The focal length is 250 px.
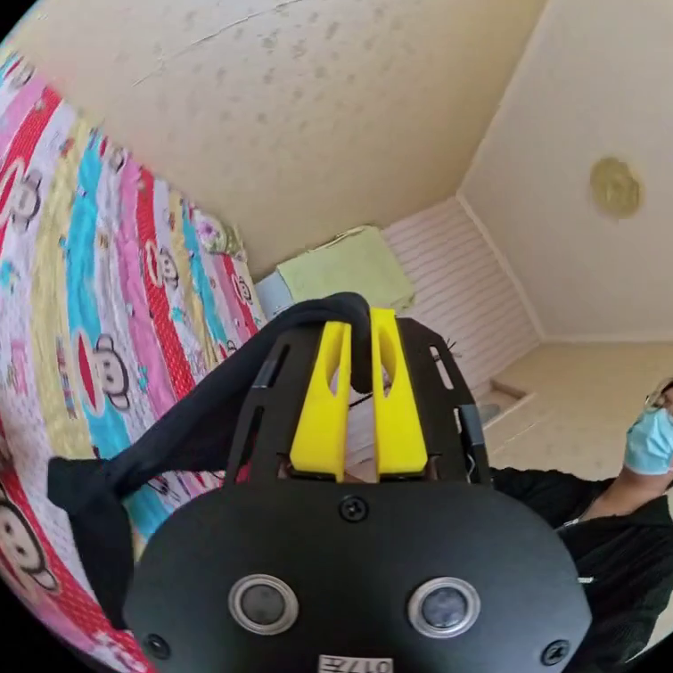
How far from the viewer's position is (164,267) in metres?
0.897

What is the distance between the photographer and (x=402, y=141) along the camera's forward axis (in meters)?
1.454

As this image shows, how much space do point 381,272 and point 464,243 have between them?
1267 mm

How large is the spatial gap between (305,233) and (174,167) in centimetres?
137.8

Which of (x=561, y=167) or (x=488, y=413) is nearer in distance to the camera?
(x=561, y=167)

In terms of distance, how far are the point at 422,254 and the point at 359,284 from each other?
0.958 m

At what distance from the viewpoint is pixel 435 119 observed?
1291mm

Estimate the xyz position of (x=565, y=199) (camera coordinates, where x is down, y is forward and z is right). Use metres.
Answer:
(-1.096, 1.276, 1.857)

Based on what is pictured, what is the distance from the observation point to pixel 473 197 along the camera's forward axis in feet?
8.011

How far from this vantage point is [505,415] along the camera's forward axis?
1800 millimetres

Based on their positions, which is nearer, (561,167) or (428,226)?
(561,167)

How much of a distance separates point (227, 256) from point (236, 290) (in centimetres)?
25.0

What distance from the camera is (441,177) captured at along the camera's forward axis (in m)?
2.151

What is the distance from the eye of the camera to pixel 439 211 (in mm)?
2771

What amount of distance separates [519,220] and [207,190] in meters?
2.801

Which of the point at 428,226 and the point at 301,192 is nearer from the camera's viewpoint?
the point at 301,192

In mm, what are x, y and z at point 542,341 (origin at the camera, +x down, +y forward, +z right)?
(129, 2561, 2667)

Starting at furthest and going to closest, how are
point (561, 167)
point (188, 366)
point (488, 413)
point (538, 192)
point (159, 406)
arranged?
point (488, 413) → point (538, 192) → point (561, 167) → point (188, 366) → point (159, 406)

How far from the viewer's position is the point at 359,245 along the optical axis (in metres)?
2.532

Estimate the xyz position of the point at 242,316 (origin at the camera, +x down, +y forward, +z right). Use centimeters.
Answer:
(-10.5, 139.0, -54.5)

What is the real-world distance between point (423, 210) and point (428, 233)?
0.331m

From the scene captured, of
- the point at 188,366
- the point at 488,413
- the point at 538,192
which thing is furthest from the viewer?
the point at 488,413

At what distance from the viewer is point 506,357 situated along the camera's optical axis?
2.646 metres
